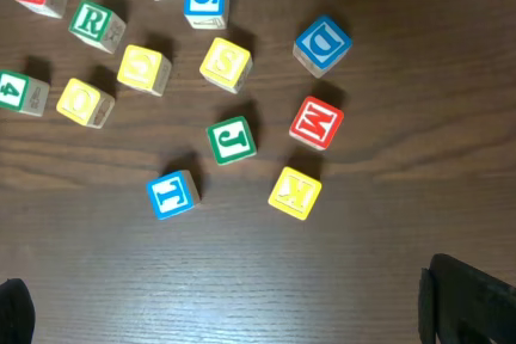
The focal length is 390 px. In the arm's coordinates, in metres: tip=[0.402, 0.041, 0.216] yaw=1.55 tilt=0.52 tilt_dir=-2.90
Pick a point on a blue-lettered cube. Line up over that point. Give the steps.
Blue-lettered cube: pixel (173, 194)
Where the gripper would land: (257, 220)
Gap right in the image ≈ -0.061 m
Gap up in the image ≈ 0.022 m
Image right, in the arm's axes = (cos(yaw), sin(yaw)) = (cos(1.55), sin(1.55)) = (0.021, 1.000)
Image up, in the arm's axes = (-sin(yaw), cos(yaw)) = (-1.000, 0.021)
Move = gap right × image right + gap up × image up = -0.061 × (0.021, 1.000) + 0.022 × (-1.000, 0.021) = (-0.023, -0.061) m
New position = tip + move = (0.402, 0.041) + (-0.023, -0.061) = (0.379, -0.020) m
Length of the move = √((-0.023)² + (-0.061)²) = 0.065 m
Already lined up (within 0.02 m)? 0.065 ≥ 0.02, so no
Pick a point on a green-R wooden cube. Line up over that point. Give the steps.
Green-R wooden cube: pixel (98, 28)
Where the gripper would land: (257, 220)
Gap right in the image ≈ -0.123 m
Gap up in the image ≈ 0.152 m
Image right, in the arm's axes = (cos(yaw), sin(yaw)) = (cos(1.55), sin(1.55)) = (0.021, 1.000)
Image up, in the arm's axes = (-sin(yaw), cos(yaw)) = (-1.000, 0.021)
Move = gap right × image right + gap up × image up = -0.123 × (0.021, 1.000) + 0.152 × (-1.000, 0.021) = (-0.155, -0.120) m
New position = tip + move = (0.402, 0.041) + (-0.155, -0.120) = (0.247, -0.079) m
Length of the move = √((-0.155)² + (-0.120)²) = 0.196 m
Already lined up (within 0.02 m)? 0.196 ≥ 0.02, so no
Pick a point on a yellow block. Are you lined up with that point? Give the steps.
Yellow block: pixel (298, 189)
Where the gripper would land: (257, 220)
Gap right in the image ≈ 0.031 m
Gap up in the image ≈ 0.026 m
Image right, in the arm's axes = (cos(yaw), sin(yaw)) = (cos(1.55), sin(1.55)) = (0.021, 1.000)
Image up, in the arm's axes = (-sin(yaw), cos(yaw)) = (-1.000, 0.021)
Move = gap right × image right + gap up × image up = 0.031 × (0.021, 1.000) + 0.026 × (-1.000, 0.021) = (-0.025, 0.032) m
New position = tip + move = (0.402, 0.041) + (-0.025, 0.032) = (0.377, 0.073) m
Length of the move = √((-0.025)² + 0.032²) = 0.041 m
Lined up (within 0.02 m)? 0.041 ≥ 0.02, so no
